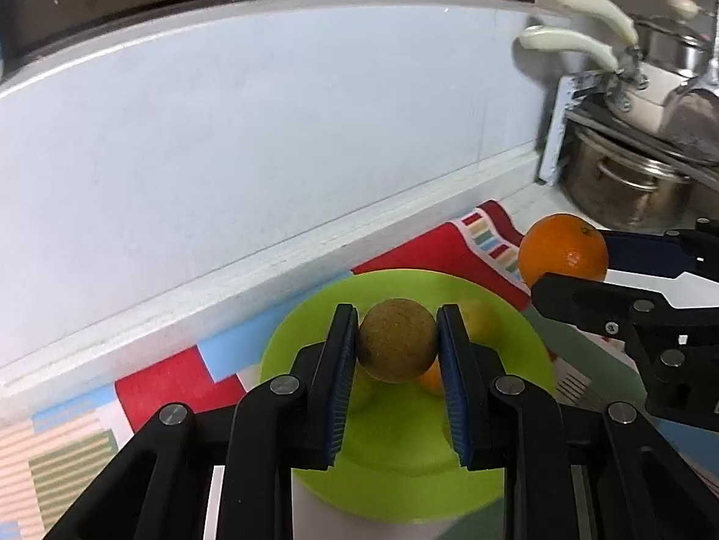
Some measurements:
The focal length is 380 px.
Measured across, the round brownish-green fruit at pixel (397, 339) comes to 25 mm.
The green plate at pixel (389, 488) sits 192 mm from the camera.
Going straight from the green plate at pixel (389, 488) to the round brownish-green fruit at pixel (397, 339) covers 159 mm.
